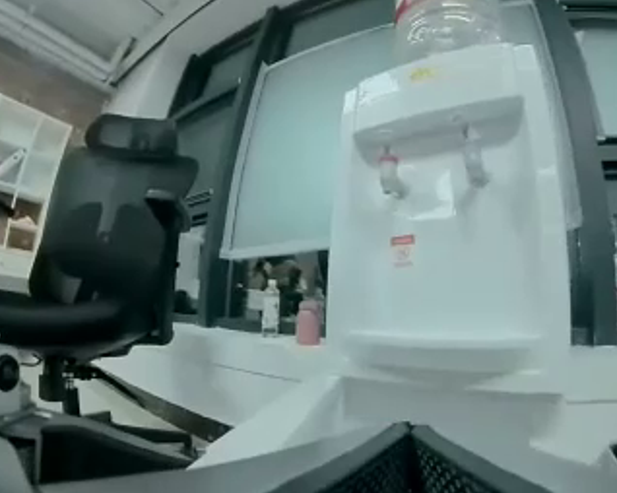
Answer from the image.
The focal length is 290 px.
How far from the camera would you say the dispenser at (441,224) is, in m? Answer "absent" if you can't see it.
0.335 metres.
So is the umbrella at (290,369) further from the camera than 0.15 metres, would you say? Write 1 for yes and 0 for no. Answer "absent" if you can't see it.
absent
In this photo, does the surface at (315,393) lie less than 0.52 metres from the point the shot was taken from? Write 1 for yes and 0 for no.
1
